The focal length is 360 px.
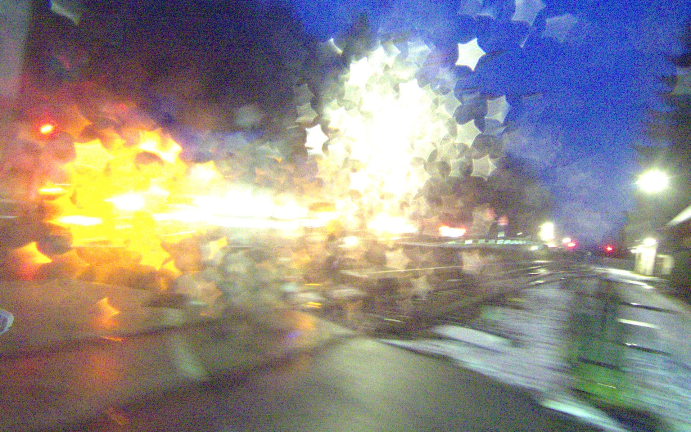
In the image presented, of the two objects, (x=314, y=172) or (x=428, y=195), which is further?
(x=428, y=195)

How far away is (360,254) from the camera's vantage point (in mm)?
12210

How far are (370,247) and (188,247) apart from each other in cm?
626

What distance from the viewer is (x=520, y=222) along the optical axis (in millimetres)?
35443

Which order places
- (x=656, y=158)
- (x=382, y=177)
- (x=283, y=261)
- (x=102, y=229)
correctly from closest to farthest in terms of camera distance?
1. (x=656, y=158)
2. (x=102, y=229)
3. (x=283, y=261)
4. (x=382, y=177)

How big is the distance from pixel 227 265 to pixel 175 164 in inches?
978

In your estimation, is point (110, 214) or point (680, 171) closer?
point (110, 214)

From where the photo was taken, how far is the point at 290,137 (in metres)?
8.32

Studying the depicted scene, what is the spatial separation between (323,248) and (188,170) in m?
22.7

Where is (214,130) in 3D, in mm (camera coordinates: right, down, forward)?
(-15950, -11057, 42656)

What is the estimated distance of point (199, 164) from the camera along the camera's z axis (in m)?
28.9

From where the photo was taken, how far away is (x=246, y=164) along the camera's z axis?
2911 centimetres

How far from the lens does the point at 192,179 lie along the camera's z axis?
29302mm

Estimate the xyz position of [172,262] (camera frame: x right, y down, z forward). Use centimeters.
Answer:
(-360, 72, 731)

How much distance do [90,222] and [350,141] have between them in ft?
19.1

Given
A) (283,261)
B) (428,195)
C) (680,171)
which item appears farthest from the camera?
(428,195)

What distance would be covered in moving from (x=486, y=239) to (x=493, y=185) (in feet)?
14.2

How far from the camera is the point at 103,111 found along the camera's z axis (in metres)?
26.2

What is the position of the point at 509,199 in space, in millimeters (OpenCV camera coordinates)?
(13153, -2063, 28797)

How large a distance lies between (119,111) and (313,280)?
27.1 m

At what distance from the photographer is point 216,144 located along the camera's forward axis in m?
31.3

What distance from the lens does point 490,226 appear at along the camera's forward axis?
29450 millimetres

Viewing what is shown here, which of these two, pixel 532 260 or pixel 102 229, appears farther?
pixel 532 260
